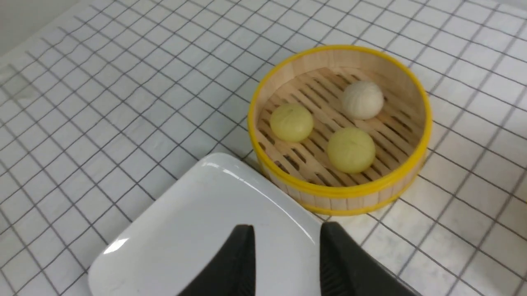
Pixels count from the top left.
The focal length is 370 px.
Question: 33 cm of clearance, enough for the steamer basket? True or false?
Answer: True.

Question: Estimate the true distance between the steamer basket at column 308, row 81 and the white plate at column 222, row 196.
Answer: 20.9 cm.

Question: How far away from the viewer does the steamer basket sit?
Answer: 54.8 cm.

